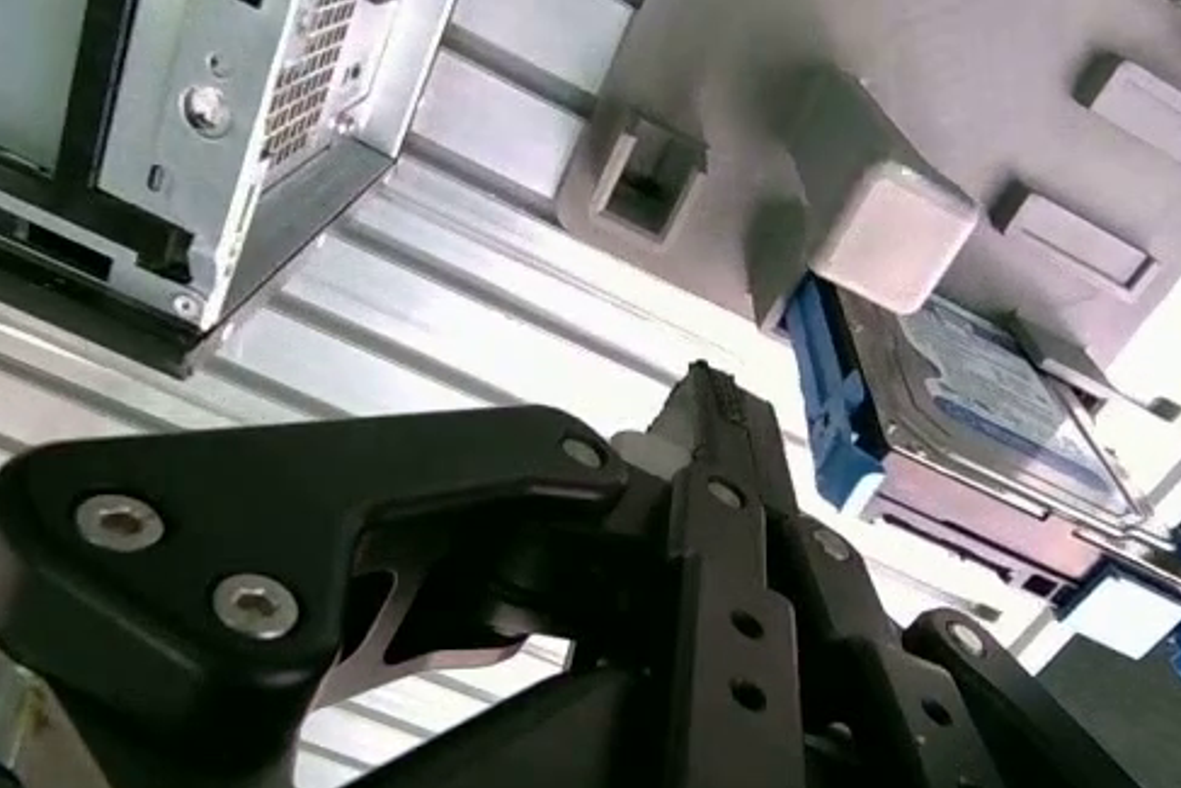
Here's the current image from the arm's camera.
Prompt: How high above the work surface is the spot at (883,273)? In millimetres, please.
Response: about 138mm

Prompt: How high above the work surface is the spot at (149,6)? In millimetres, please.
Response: about 163mm

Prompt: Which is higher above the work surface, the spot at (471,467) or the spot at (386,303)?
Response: the spot at (471,467)

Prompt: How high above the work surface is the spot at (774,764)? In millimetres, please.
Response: about 290mm

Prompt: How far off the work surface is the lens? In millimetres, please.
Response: about 343mm

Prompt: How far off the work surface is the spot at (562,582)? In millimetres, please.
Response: about 256mm

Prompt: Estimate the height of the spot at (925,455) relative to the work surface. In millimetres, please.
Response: about 146mm

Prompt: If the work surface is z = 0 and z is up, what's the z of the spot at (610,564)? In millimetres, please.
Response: about 254mm

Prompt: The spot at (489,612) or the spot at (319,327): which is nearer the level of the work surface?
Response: the spot at (319,327)

